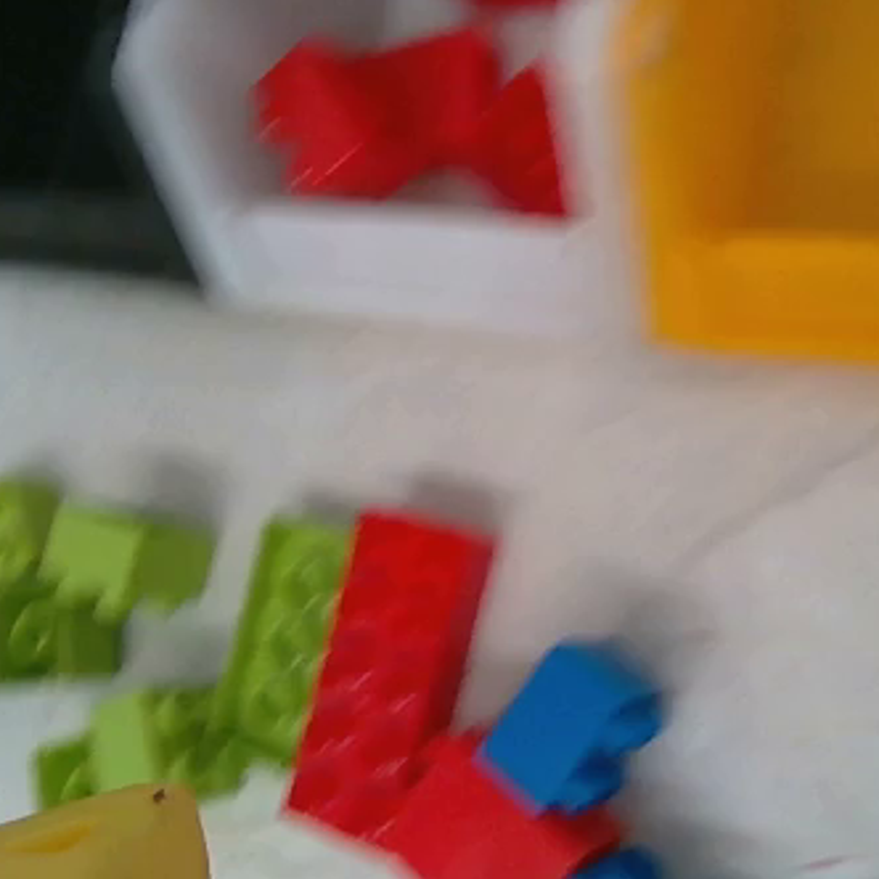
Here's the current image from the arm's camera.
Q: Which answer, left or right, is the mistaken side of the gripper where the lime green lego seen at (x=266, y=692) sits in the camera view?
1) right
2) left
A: 1
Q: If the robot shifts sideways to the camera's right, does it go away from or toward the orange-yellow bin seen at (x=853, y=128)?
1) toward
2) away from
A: 1
